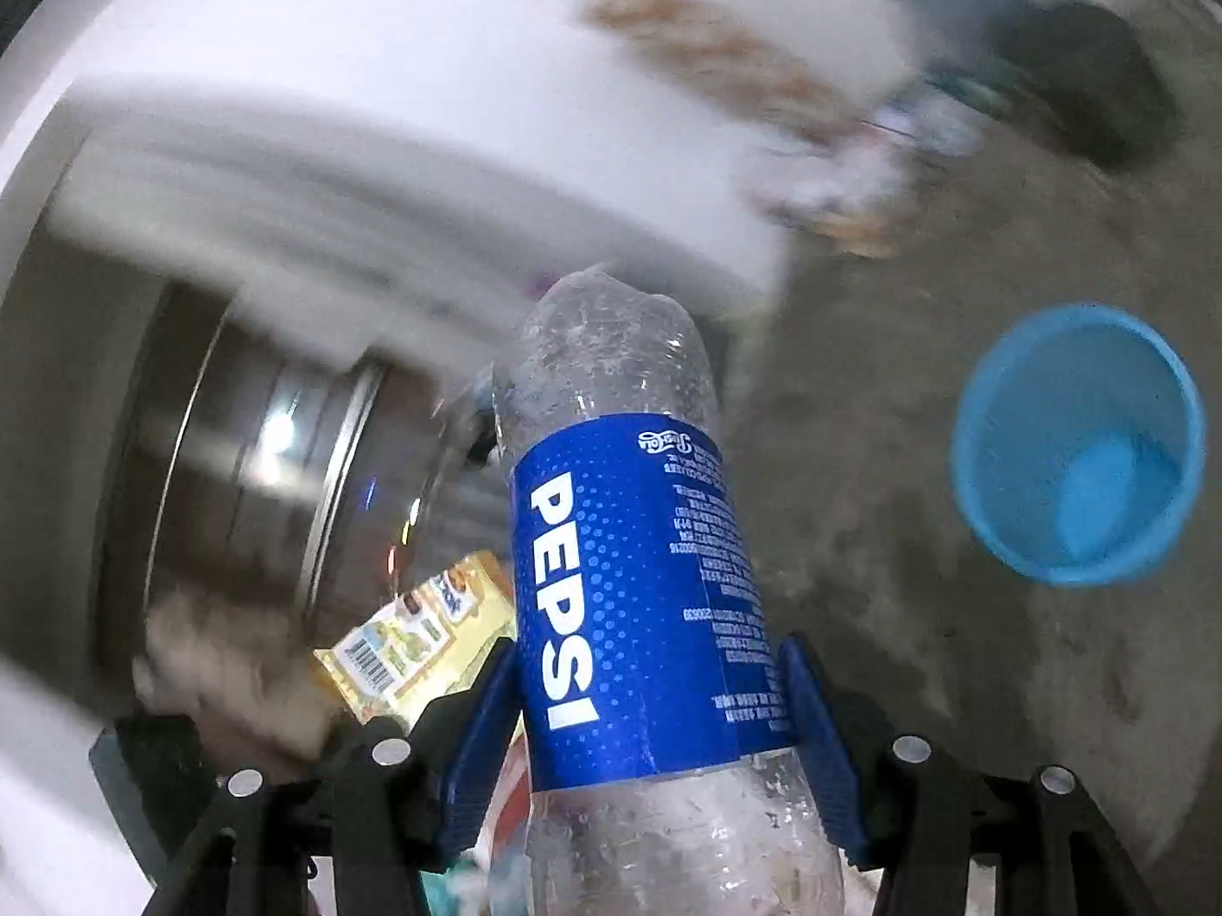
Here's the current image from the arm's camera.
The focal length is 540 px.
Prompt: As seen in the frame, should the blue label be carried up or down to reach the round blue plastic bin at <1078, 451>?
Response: up

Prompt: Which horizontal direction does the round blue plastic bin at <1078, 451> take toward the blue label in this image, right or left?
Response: left

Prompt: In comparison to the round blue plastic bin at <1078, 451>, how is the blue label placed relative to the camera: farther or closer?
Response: closer

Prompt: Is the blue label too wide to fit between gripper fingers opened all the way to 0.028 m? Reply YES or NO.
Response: YES

